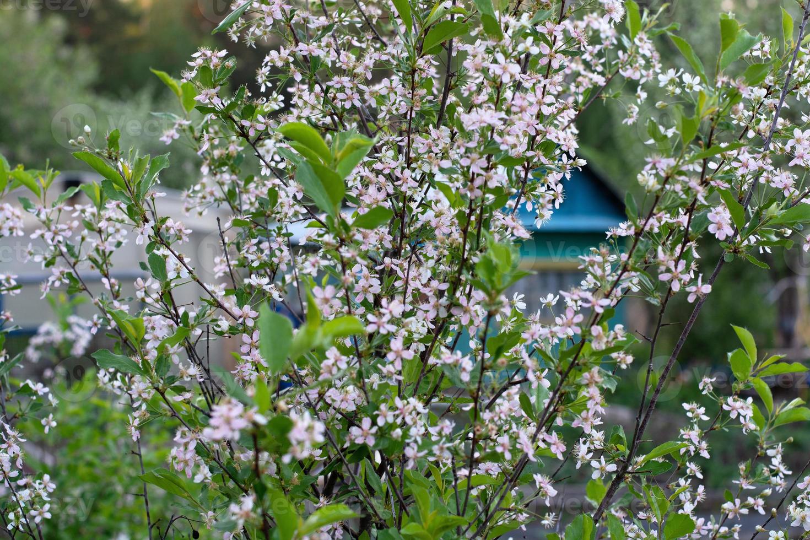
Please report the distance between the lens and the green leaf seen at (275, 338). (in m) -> 0.744m.
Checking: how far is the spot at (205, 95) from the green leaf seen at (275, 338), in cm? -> 22.2cm.
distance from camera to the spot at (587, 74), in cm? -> 86.4cm.
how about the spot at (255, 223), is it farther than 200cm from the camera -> No.
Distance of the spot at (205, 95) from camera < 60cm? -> No.
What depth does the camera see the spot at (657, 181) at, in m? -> 0.787m.
